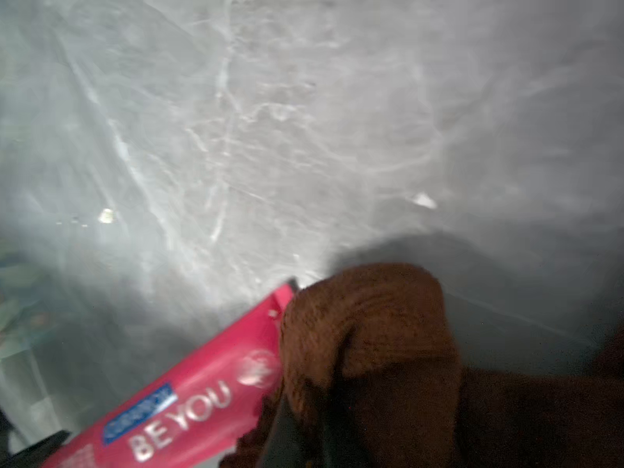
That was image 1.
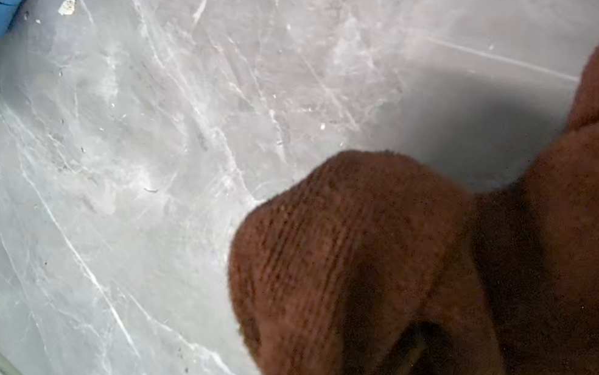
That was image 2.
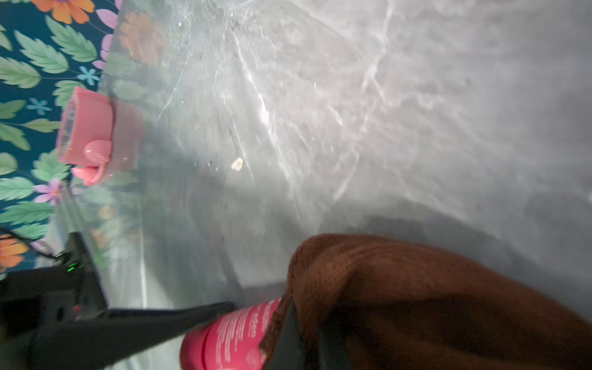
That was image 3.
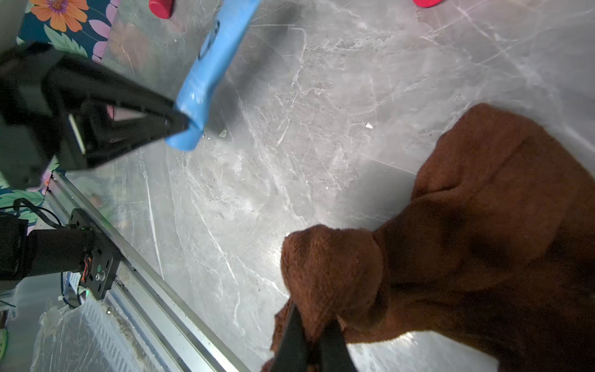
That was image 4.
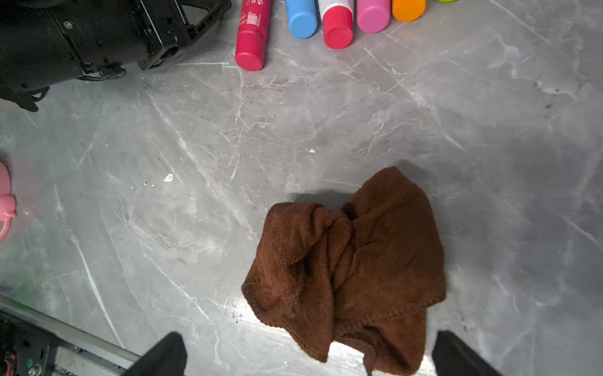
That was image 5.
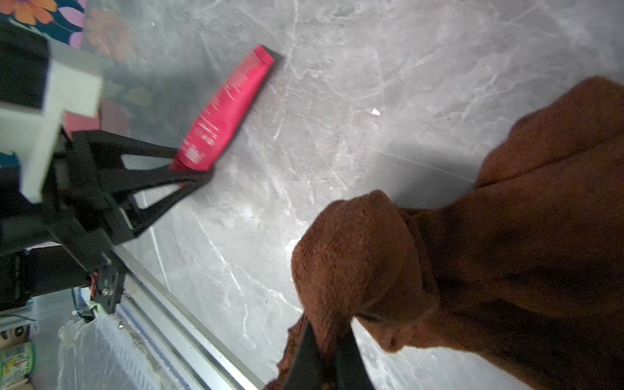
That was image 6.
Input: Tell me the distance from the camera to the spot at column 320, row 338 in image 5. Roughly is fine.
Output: 8 in from the camera.
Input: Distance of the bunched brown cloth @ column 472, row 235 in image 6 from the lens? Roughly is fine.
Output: Estimated at 4 in.
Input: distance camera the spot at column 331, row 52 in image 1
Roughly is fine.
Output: Its depth is about 4 in.
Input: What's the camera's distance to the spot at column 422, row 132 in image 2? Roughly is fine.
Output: That's 5 in.
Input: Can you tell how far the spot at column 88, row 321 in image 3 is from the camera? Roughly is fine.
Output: The depth is 4 in.
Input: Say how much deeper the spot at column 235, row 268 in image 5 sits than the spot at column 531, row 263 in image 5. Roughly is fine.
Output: About 3 in.
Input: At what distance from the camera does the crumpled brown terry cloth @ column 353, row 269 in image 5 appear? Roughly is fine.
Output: The camera is 8 in from the crumpled brown terry cloth @ column 353, row 269 in image 5.
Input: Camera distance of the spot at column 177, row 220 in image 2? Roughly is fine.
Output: It's about 7 in away.
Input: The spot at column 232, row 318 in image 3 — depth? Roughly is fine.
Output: Around 5 in.
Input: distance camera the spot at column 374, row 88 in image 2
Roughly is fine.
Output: Maybe 5 in.
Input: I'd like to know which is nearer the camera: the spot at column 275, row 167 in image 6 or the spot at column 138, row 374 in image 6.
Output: The nearer one is the spot at column 275, row 167 in image 6.
